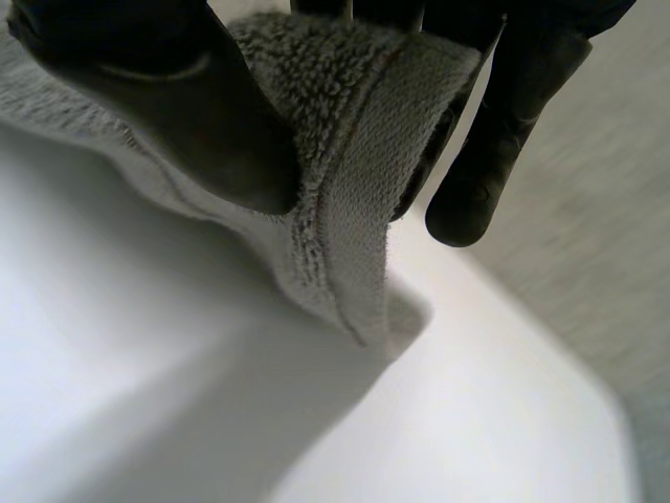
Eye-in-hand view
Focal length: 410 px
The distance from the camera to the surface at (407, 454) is 0.300 m.
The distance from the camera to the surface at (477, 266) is 0.652 m.
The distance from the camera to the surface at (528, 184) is 0.591 m.
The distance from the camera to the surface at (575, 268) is 0.588 m.
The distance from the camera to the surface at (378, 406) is 0.316 m.
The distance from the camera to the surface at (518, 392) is 0.454 m.
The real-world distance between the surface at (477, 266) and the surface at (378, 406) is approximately 0.400 m.
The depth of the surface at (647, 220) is 0.532 m.
